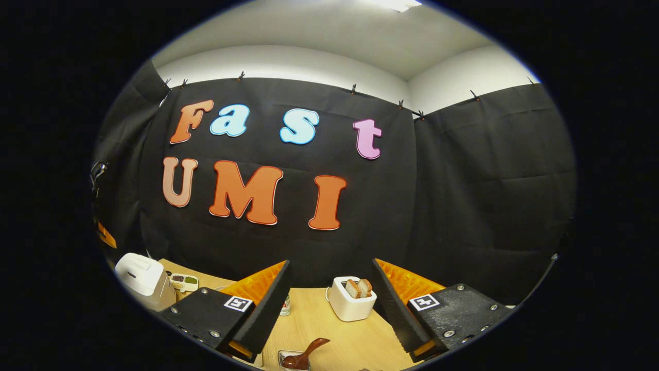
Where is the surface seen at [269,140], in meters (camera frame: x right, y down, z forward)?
(-0.318, -0.284, 0.767)

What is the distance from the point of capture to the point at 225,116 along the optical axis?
2.300 feet

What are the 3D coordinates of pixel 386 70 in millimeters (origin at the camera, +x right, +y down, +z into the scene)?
(803, -1961, 1690)

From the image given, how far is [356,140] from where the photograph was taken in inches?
35.40

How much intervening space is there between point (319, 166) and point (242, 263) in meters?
0.730

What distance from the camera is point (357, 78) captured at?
1.533 meters

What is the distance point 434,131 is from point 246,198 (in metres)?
1.218

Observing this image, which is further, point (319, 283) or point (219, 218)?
point (319, 283)

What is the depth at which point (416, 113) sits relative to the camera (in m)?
1.023

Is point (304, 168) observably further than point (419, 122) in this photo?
No

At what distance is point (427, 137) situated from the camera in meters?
0.937

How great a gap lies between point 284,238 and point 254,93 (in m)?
0.960

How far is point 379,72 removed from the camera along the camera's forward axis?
1655 millimetres

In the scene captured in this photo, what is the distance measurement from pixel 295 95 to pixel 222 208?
827 mm

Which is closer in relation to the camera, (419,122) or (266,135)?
(266,135)

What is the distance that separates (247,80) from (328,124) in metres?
0.667

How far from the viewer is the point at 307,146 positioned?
0.821 m

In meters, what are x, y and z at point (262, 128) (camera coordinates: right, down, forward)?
(-0.363, -0.363, 0.759)

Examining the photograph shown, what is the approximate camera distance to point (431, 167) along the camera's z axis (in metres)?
0.889

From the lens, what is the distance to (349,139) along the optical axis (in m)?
0.889

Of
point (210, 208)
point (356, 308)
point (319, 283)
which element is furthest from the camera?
point (319, 283)

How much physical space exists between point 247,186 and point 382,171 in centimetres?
75.1

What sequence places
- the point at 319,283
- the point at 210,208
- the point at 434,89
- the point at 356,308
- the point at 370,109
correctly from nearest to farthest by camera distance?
the point at 356,308, the point at 210,208, the point at 319,283, the point at 370,109, the point at 434,89
